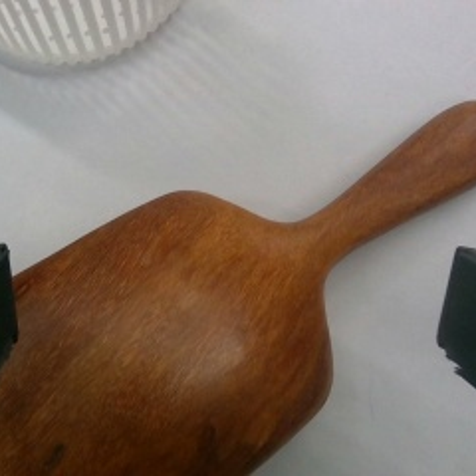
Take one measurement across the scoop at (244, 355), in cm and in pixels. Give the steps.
Actual size ≈ 8.0 cm
Opposite edges: (193, 190), (273, 450)
Apparent size = sqrt((273 - 193)^2 + (450 - 190)^2) = 272 px
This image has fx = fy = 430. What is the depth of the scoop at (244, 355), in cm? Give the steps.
Distance from the camera = focal length * actual size / apparent size = 430 * 8.0 / 272 = 12.6 cm
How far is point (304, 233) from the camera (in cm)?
13.8
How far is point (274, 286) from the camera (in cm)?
12.5
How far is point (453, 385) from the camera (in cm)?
15.1
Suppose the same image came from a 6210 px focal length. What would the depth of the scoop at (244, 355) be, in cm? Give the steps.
Distance from the camera = focal length * actual size / apparent size = 6210 * 8.0 / 272 = 182.6 cm
